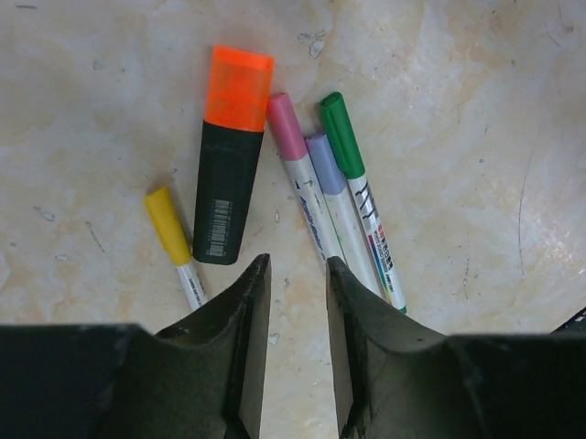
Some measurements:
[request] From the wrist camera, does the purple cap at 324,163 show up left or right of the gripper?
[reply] Right.
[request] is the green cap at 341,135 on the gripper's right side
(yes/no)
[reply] Yes.
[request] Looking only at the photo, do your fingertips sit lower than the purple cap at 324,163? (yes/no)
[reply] Yes.
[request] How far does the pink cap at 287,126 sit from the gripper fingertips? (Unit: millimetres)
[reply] 65 mm.
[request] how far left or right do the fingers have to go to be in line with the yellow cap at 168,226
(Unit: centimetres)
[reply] Left: 6.6 cm.
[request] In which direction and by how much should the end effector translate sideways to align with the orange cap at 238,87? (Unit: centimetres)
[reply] Left: 2.6 cm.
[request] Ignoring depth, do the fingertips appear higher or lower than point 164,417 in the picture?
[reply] Higher.
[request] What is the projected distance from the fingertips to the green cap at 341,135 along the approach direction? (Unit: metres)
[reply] 0.058 m.
